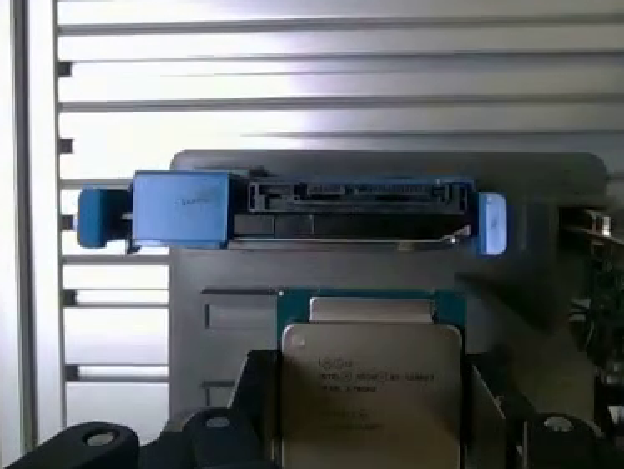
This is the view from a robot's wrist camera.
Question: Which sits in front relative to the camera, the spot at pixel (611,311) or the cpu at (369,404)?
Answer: The cpu at (369,404).

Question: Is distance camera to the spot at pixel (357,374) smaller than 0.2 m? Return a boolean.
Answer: True

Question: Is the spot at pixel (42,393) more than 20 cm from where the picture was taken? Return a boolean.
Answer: True

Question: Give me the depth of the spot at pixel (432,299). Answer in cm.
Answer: Approx. 14.7 cm.

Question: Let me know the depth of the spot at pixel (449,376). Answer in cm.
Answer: Approx. 14.0 cm.

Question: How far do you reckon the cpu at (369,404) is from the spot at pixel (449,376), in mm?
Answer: Approx. 18 mm.

